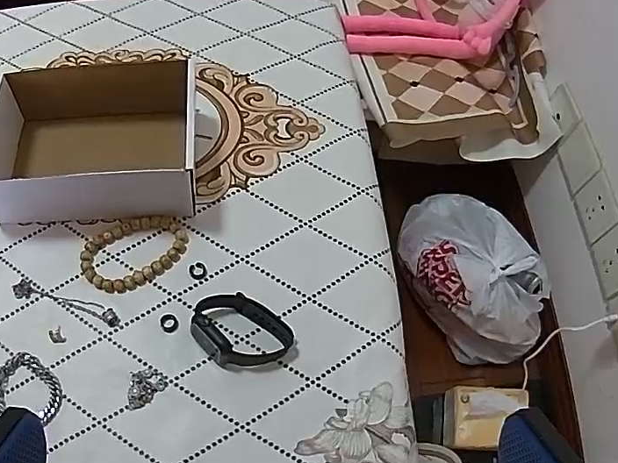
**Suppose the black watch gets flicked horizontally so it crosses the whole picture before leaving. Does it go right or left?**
right

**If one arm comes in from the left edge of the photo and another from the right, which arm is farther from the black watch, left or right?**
right

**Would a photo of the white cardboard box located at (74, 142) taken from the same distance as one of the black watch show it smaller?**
no

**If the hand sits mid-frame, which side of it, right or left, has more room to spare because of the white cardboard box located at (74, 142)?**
right

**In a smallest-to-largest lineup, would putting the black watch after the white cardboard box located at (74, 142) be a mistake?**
yes

